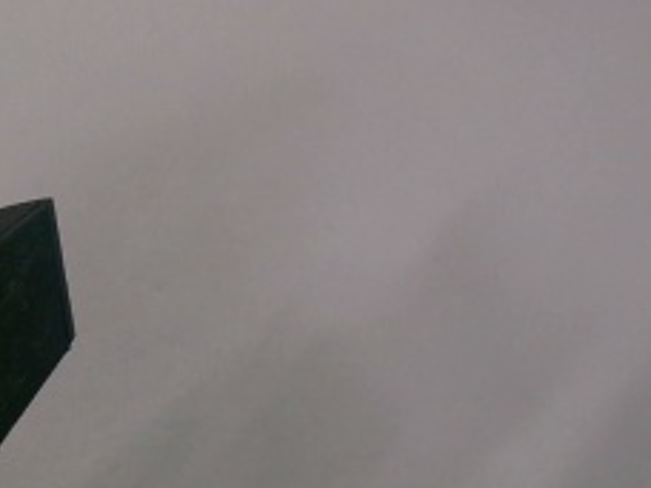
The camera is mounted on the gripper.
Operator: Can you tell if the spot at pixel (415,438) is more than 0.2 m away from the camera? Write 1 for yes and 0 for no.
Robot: 0
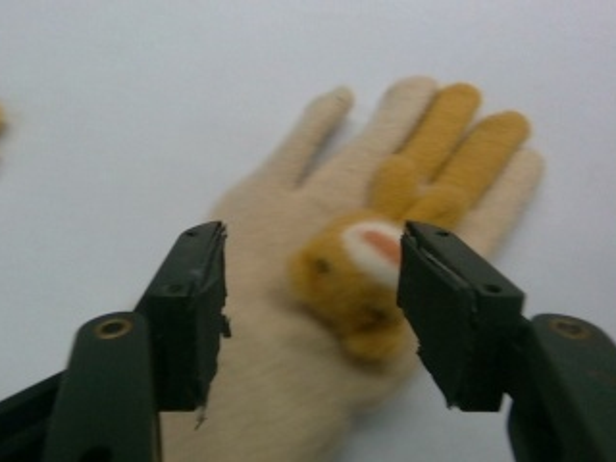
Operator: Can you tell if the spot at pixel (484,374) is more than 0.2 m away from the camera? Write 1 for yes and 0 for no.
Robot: 0
